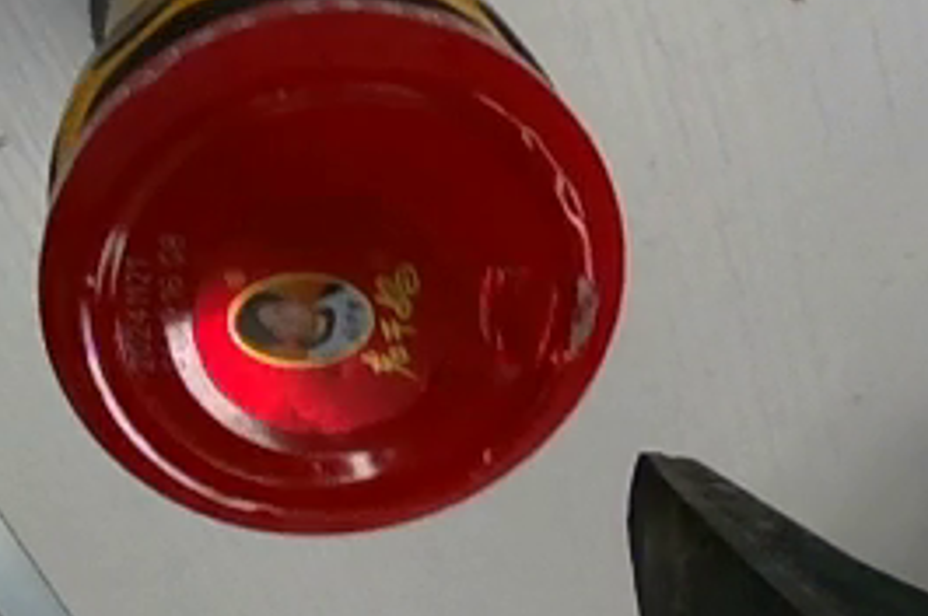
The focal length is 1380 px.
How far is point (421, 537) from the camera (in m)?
0.340
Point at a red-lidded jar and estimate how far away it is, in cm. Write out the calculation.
Location: (330, 274)
Opposite edges: (54, 361), (510, 36)
Apparent size = sqrt((510 - 54)^2 + (361 - 36)^2) = 560 px
True size: about 6.1 cm
Distance from the camera = focal length * true size / apparent size = 1380 * 6.1 / 560 = 15.0 cm
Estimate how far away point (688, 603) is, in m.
0.126
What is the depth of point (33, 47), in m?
0.272
